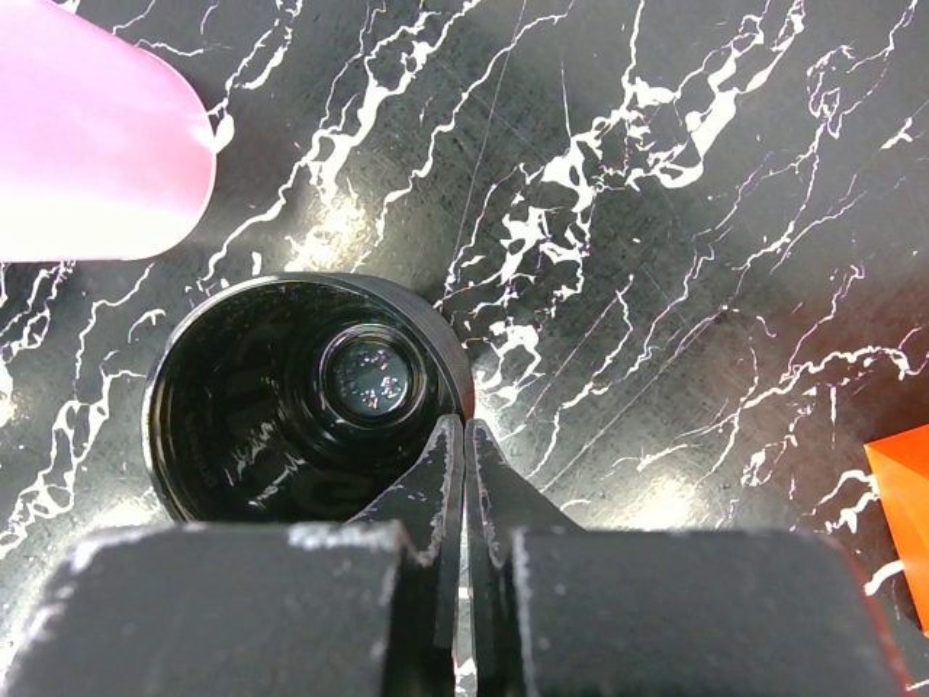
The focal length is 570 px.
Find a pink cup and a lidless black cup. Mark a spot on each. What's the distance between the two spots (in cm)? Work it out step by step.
Pink cup: at (108, 159), depth ≈ 21.8 cm
Lidless black cup: at (301, 388), depth ≈ 21.8 cm
Difference in the image plane ≈ 11.7 cm
Depth difference = 21.8 - 21.8 = 0.0 cm
Straight-line distance = √(difference in the image plane² + depth difference²) = √(11.7² + 0.0²) = 11.7 cm
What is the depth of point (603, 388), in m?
0.290
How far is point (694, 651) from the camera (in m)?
0.030
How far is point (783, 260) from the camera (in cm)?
27.1
